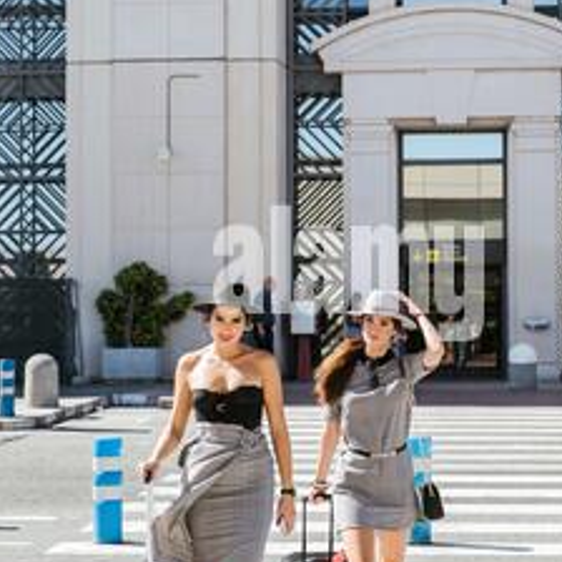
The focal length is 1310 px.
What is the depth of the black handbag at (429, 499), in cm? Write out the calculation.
Opposite edges: (432, 481), (432, 522)
True span ≈ 21.3 cm
Span in pixels = 522 - 481 = 41 px
Depth = focal length * true span / span in pixels = 1310 * 21.3 / 41 = 680.6 cm
